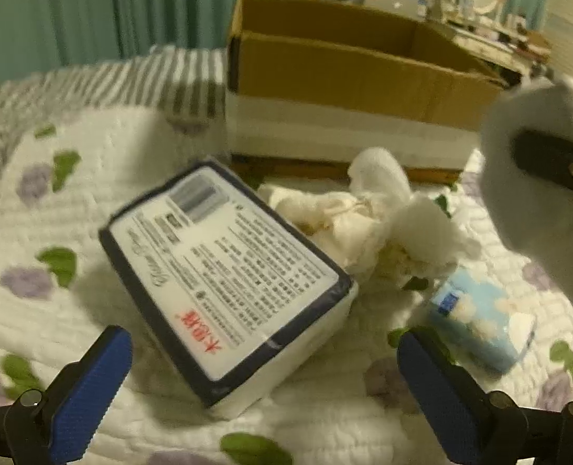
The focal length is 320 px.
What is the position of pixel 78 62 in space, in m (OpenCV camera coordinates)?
(-0.984, -0.836, 1.166)

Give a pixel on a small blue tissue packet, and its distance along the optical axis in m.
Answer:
(480,321), 0.164 m

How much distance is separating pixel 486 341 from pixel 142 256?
192 millimetres

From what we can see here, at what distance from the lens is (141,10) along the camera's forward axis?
1495 mm

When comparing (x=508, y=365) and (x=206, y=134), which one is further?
(x=206, y=134)

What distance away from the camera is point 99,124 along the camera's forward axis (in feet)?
0.836

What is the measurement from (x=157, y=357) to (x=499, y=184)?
0.182m

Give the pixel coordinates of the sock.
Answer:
[553,212]

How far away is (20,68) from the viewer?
755mm

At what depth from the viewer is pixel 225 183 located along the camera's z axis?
0.547 feet

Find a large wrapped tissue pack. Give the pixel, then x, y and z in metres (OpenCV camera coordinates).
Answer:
[224,274], at (-0.025, 0.017, 0.131)

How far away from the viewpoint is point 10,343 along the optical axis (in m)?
0.124

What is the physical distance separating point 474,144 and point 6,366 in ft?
1.201

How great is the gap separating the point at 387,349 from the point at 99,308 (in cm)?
17.2

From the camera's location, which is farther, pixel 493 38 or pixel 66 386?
pixel 493 38

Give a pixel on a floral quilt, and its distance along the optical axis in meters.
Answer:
[3,295], 0.147 meters

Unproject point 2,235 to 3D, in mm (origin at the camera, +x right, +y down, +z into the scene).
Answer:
(-235, 1, 193)

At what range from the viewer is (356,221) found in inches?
6.00

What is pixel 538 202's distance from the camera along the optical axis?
0.104 metres

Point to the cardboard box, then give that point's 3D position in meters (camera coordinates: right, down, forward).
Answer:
(349, 97), at (0.041, -0.087, 0.193)

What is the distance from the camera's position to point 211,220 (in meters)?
0.151
